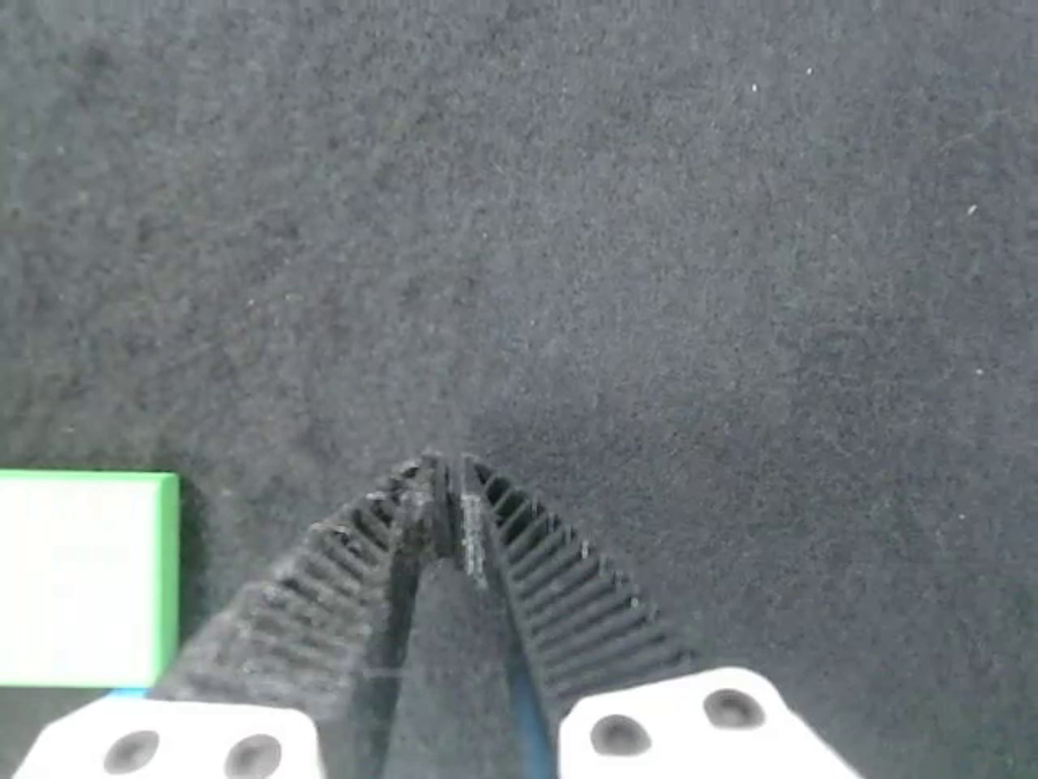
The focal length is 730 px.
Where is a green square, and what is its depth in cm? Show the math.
Pixel: (81, 578)
Endpoints: (90, 471), (90, 687)
Size in pixels = 687 − 471 = 216 px
Physical size ≈ 3.5 cm
Distance from the camera = focal length × physical size / size in pixels = 730 × 3.5 / 216 = 11.8 cm
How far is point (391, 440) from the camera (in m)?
0.14
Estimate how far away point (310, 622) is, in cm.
8.9
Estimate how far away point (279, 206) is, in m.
0.13
